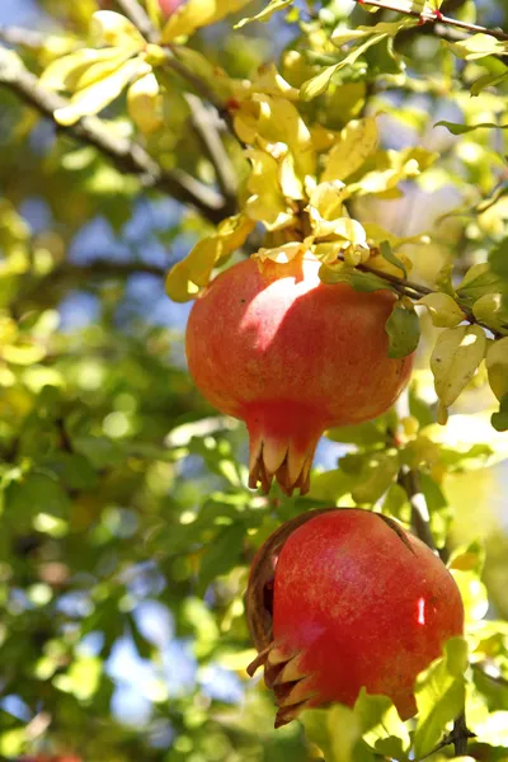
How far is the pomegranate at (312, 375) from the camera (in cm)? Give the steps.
Edge pixels: (300, 256), (300, 493)
Actual size ≈ 8.3 cm
Apparent size = 493 − 256 = 237 px
Focal length ≈ 2380 px
Distance from the camera = focal length × actual size ÷ apparent size = 2380 × 8.3 ÷ 237 = 83.4 cm
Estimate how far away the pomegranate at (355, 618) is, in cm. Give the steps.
Edge pixels: (348, 507), (348, 706)
Actual size ≈ 6.7 cm
Apparent size = 706 − 507 = 199 px
Distance from the camera = focal length × actual size ÷ apparent size = 2380 × 6.7 ÷ 199 = 80.1 cm
